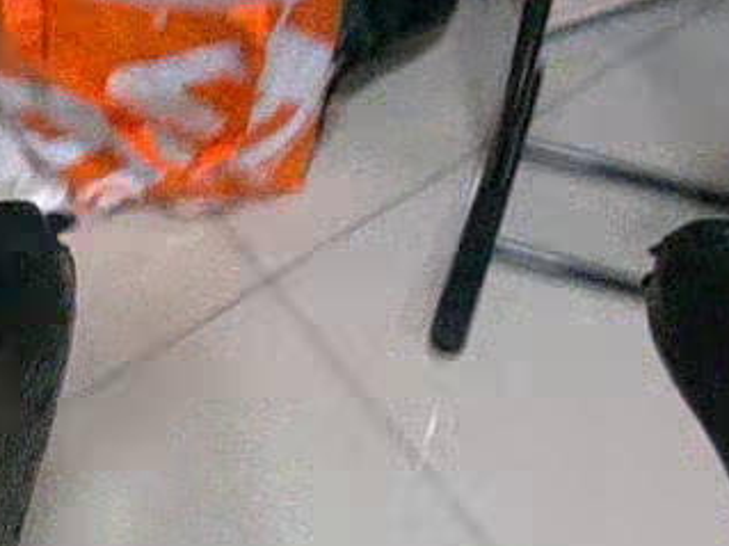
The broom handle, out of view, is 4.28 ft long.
Prompt: please estimate depth for the orange bag at (142, 35)
(in cm) Digits only.
Response: 75.6

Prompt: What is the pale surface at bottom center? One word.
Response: Floor

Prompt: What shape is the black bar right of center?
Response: It is long, straight and narrow with a rounded end.

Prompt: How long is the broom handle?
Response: The broom handle is 4.28 ft long.

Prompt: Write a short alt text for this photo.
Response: An orange and white item and a black metal frame stand on a pale tiled floor, between two dark gripper fingers.

